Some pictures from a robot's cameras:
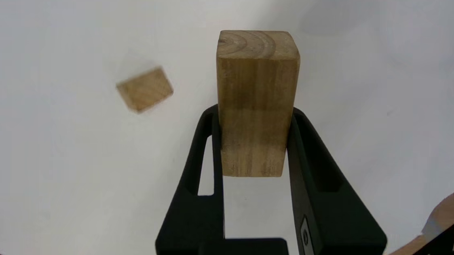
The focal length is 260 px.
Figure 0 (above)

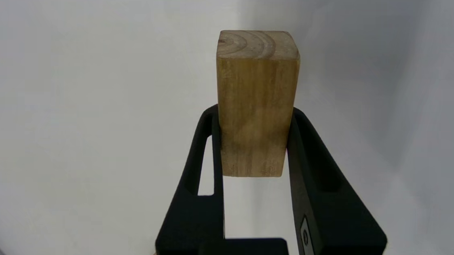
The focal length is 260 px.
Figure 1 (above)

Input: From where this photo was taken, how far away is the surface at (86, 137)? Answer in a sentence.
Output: From the viewpoint of this photo, the surface at (86, 137) is 23.3 cm away.
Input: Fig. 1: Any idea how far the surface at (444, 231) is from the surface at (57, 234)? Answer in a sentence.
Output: The distance from the surface at (444, 231) to the surface at (57, 234) is 43.3 cm.
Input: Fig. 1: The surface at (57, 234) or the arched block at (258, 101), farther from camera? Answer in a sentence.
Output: When the surface at (57, 234) and the arched block at (258, 101) are compared by camera distance, the farther is the surface at (57, 234).
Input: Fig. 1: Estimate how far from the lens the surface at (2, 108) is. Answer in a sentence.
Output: The estimated depth of the surface at (2, 108) from the camera is 23.5 cm.
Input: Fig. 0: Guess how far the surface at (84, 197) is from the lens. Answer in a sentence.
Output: The distance from the camera to the surface at (84, 197) comes out to 31.4 cm.
